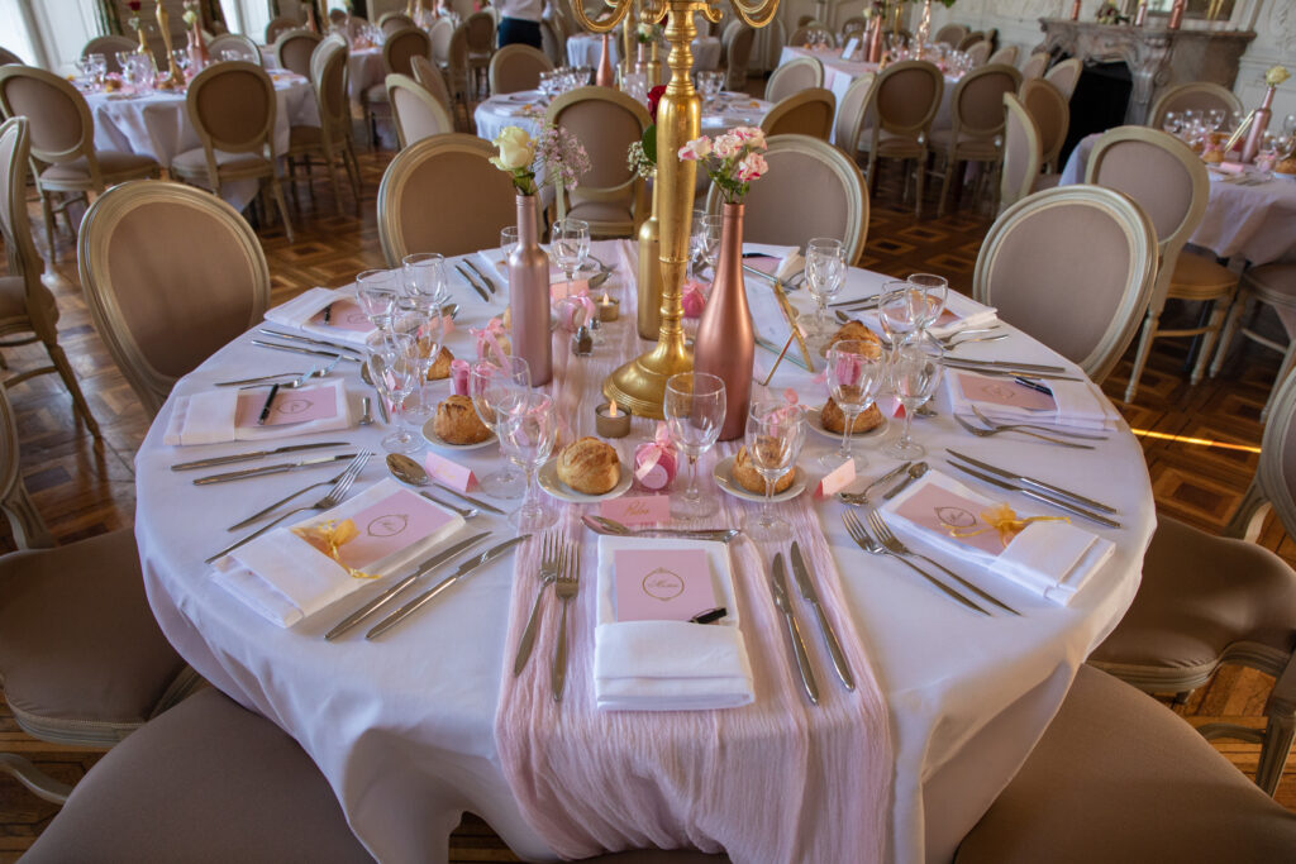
[request] Estimate how far from the lens the copper metallic vase at x=727, y=328 is.
[reply] around 101.1 cm
[request] Estimate how far from the lens the wine glass at x=694, y=430 is.
[reply] around 93.9 cm
[request] Estimate how far from the lens the silver knife at x=253, y=454 is.
[reply] around 103.1 cm
